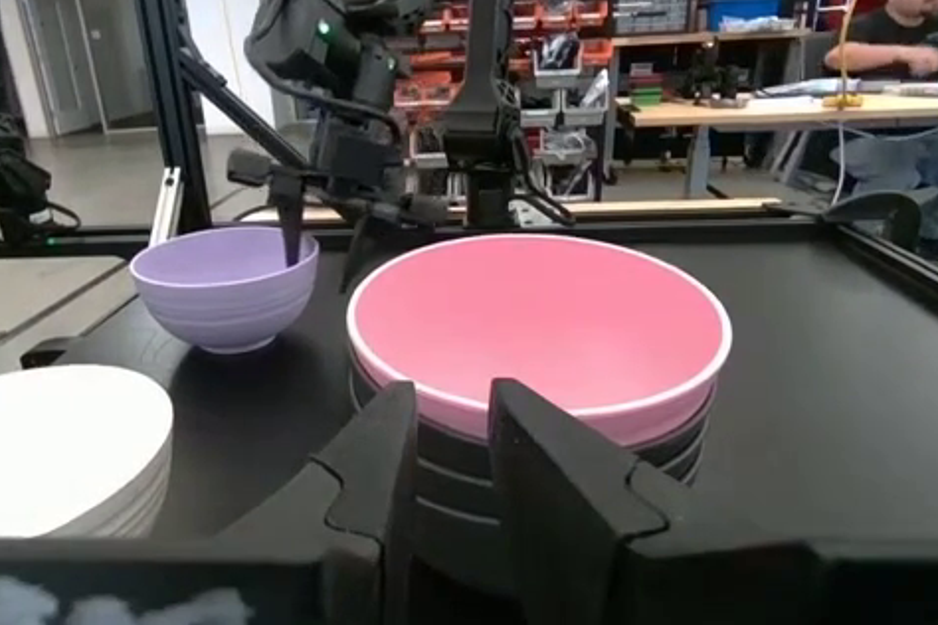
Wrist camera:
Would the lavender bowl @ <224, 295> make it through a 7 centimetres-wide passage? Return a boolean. false
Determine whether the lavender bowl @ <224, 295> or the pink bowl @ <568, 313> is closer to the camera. the pink bowl
